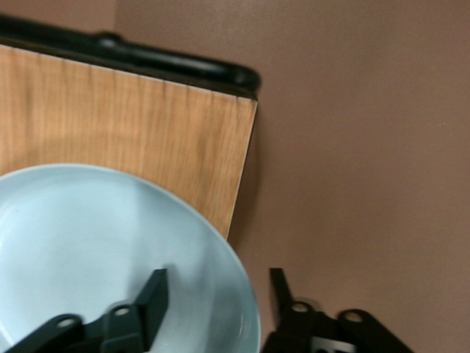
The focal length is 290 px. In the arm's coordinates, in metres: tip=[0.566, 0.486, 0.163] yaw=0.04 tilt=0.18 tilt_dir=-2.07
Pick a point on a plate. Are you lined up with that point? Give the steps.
Plate: at (87, 231)
Going straight down, the gripper lands at: (218, 281)
Error right in the picture ≈ -0.073 m
Error up in the picture ≈ 0.031 m
Picture right, in the arm's axes = (cos(yaw), sin(yaw)) = (cos(0.04), sin(0.04)) = (0.999, 0.040)
Picture up, in the arm's axes = (-sin(yaw), cos(yaw)) = (-0.040, 0.999)
Move = error right * picture right + error up * picture up = -0.073 * (0.999, 0.040) + 0.031 * (-0.040, 0.999) = (-0.074, 0.028) m
New position = tip + move = (0.566, 0.486) + (-0.074, 0.028) = (0.492, 0.514) m
Length of the move = sqrt((-0.074)^2 + 0.028^2) = 0.079 m
Lined up (within 0.02 m)? 0.079 >= 0.02, so no
